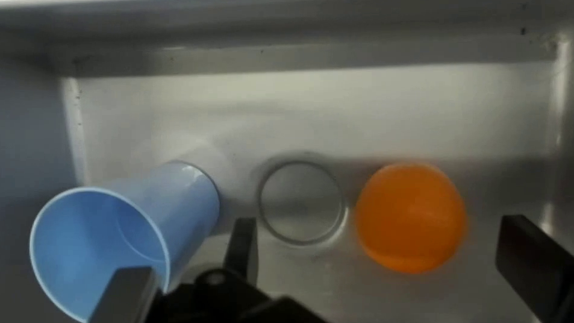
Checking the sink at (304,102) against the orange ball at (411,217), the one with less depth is the orange ball.
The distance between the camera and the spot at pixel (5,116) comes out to 18.1cm.
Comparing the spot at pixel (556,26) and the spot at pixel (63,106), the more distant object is the spot at pixel (63,106).
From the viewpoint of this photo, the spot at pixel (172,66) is 19.4cm away.
